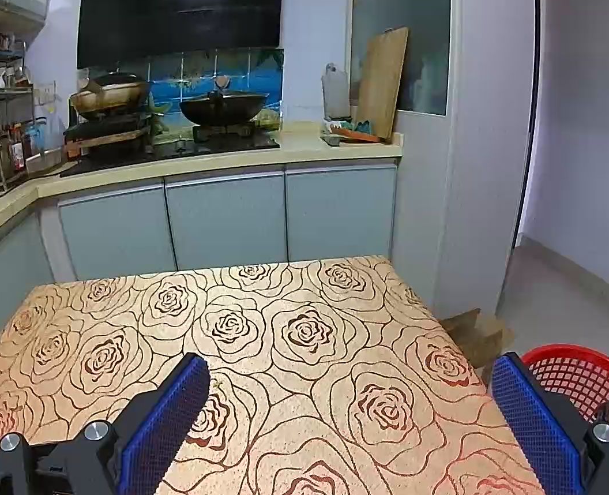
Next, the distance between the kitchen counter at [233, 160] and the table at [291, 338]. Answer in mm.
723 millimeters.

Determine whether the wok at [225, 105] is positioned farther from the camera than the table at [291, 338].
Yes.

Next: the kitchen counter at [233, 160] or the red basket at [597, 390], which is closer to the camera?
The red basket.

